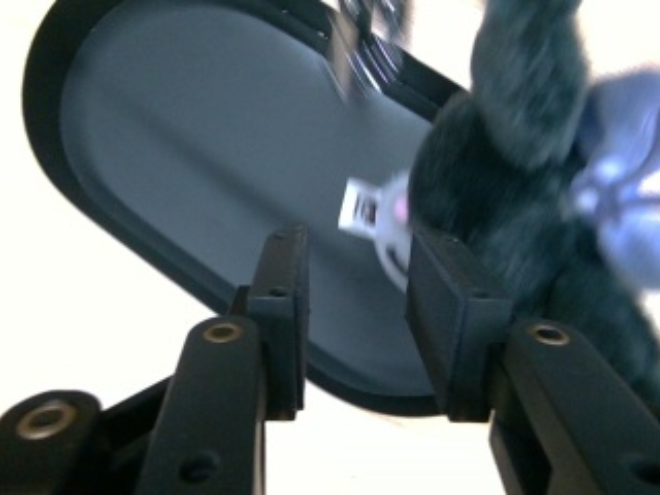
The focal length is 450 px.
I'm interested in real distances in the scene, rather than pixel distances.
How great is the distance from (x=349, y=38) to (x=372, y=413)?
7.91 inches

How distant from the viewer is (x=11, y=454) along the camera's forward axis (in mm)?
51

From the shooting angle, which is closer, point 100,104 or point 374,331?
point 374,331

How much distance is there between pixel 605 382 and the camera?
0.202ft

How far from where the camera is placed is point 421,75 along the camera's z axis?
0.24m

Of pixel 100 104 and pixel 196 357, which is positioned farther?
pixel 100 104

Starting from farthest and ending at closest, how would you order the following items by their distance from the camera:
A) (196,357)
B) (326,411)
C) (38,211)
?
(38,211)
(326,411)
(196,357)

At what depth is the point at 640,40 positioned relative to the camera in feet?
0.78

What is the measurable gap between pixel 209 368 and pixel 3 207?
0.26 m

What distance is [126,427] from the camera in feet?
0.21

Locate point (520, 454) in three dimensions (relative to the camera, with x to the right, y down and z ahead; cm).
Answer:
(2.9, 3.2, 6.9)

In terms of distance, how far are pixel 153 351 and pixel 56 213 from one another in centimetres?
9.8

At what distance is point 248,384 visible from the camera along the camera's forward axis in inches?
2.40

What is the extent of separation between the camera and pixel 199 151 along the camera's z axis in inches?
9.80

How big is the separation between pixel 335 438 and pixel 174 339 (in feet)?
0.33

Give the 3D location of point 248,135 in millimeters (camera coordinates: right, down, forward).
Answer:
(-45, -62, 247)

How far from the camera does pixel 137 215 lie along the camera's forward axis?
0.25 meters
